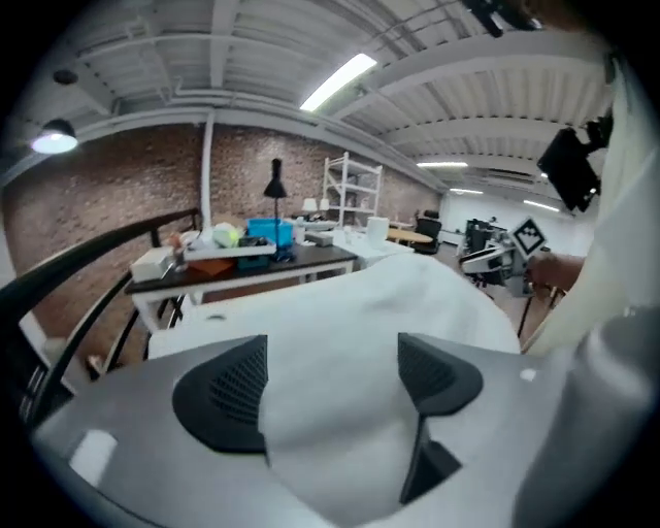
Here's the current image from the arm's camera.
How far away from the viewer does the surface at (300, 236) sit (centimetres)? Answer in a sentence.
The depth of the surface at (300, 236) is 112.7 centimetres.
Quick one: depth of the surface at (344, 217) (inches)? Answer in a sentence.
The estimated depth of the surface at (344, 217) from the camera is 138.3 inches.
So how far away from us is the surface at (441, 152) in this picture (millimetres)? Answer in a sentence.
From the lens, the surface at (441, 152) is about 2728 millimetres away.
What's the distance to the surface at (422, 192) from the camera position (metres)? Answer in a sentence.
Relative to the camera, the surface at (422, 192) sits at a depth of 5.022 metres.
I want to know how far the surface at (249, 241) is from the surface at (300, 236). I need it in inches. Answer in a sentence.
The segment joining the surface at (249, 241) and the surface at (300, 236) has a length of 19.9 inches.
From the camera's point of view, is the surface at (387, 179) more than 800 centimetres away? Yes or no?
no
